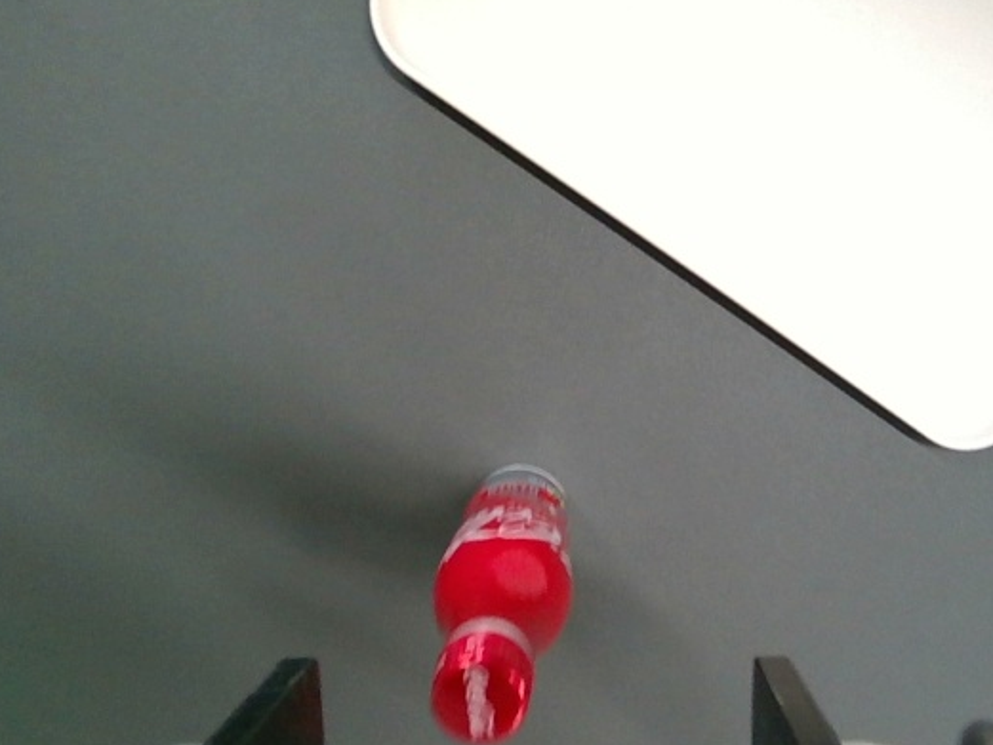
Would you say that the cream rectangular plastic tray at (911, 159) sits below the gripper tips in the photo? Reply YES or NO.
NO.
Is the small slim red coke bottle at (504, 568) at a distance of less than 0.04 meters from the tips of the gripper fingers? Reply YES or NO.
NO
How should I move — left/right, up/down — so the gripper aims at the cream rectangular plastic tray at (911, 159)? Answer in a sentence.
Getting the TCP in line with the cream rectangular plastic tray at (911, 159) takes 0.167 meters to the right and 0.150 meters up.
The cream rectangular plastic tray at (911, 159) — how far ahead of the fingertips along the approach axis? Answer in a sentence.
Along the gripper's pointing direction, the cream rectangular plastic tray at (911, 159) lies ahead of the fingertips by 0.209 meters.
